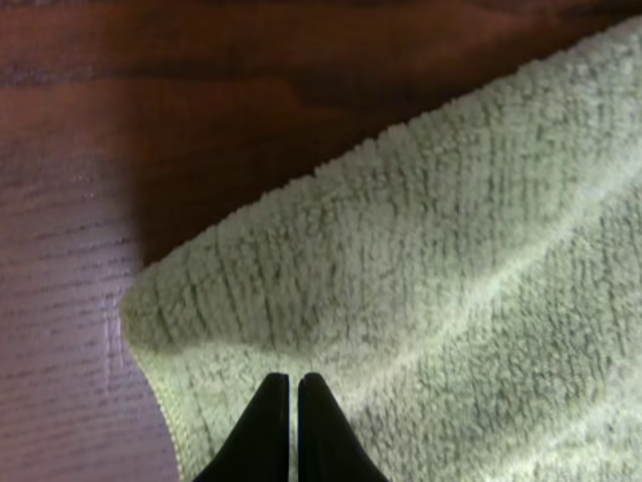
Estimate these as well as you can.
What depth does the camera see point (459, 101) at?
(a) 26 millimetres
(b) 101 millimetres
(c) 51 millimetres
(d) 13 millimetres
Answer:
b
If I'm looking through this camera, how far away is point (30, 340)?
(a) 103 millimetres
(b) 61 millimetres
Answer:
a
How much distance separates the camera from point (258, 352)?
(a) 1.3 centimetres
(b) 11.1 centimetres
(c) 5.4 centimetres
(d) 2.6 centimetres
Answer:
b
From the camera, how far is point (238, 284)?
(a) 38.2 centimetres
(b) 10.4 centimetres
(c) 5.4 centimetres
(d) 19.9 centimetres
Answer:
b
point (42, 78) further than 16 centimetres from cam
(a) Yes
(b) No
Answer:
b
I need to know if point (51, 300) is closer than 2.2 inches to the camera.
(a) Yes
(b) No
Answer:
b
